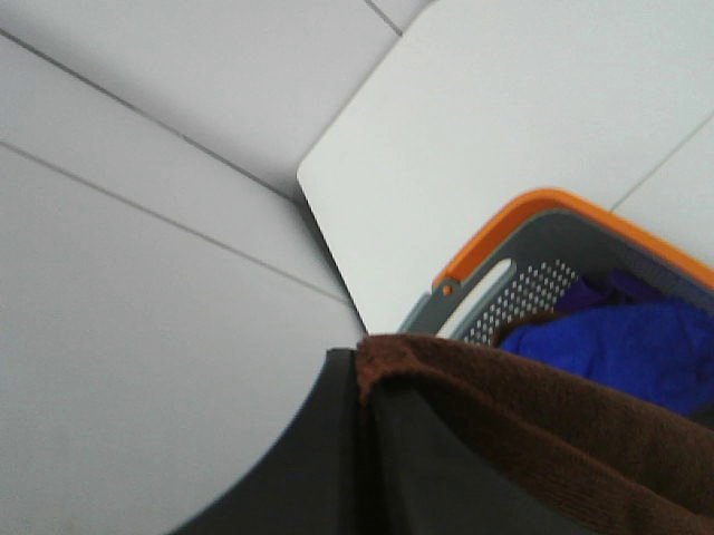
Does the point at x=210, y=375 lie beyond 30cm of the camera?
Yes
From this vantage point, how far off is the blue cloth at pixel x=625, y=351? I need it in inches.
19.5in
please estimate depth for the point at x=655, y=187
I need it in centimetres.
58.6cm
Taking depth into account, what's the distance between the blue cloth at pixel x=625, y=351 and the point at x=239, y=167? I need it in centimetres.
77.3cm
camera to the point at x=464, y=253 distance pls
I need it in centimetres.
49.2cm
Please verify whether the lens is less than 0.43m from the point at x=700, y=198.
No
